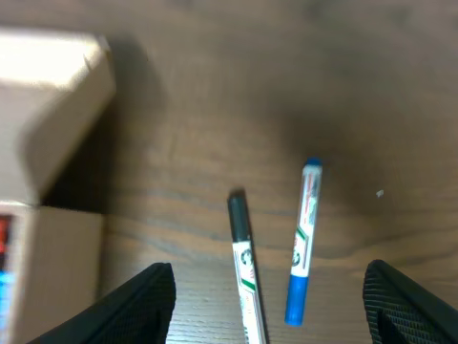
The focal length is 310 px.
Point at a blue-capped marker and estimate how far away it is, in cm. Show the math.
Pixel: (312, 170)
Endpoints: (293, 325), (314, 157)
Size in pixels = sqrt((314 - 293)^2 + (325 - 157)^2) = 169 px
True size: about 14.0 cm
Depth = focal length * true size / size in pixels = 310 * 14.0 / 169 = 25.7 cm
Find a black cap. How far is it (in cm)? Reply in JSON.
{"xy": [236, 202], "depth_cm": 25.6}
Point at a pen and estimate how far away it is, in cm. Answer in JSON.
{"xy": [253, 321], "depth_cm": 23.9}
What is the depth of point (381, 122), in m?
0.299
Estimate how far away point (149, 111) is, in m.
0.273
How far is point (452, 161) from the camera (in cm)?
30.1
